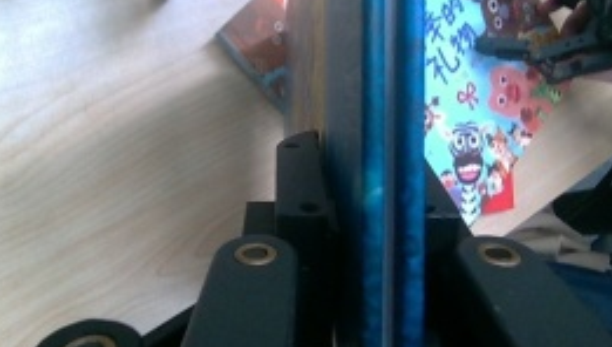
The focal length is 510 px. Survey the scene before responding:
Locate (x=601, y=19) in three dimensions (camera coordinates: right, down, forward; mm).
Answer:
(228, -118, 395)

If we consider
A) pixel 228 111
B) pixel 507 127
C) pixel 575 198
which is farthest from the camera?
pixel 575 198

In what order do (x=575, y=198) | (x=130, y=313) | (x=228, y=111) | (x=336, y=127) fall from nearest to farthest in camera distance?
(x=336, y=127) < (x=130, y=313) < (x=228, y=111) < (x=575, y=198)

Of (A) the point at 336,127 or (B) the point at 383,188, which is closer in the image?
(B) the point at 383,188

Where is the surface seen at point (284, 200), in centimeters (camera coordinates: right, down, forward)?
(-0.4, 0.5, 8.9)

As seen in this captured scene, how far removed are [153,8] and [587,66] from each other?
0.330 m

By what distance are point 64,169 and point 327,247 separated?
27.3 cm

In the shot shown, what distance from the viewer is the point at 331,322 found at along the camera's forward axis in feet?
0.291

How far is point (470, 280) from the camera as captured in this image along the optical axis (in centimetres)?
7.1

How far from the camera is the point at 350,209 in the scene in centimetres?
7.8

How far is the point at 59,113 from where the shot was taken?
30.9cm

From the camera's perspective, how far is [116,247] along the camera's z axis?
1.065ft

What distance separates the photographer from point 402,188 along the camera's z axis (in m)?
0.069

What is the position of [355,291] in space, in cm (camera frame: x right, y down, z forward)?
(0.7, 1.7, 7.4)

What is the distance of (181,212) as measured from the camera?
1.128 ft

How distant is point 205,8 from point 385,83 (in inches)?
12.19

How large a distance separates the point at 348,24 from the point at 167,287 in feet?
0.967

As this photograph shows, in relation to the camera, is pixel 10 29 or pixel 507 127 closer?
pixel 10 29

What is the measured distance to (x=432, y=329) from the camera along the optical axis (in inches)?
3.27

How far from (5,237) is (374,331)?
11.59 inches

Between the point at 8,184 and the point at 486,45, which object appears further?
the point at 486,45

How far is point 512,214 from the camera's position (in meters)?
0.487
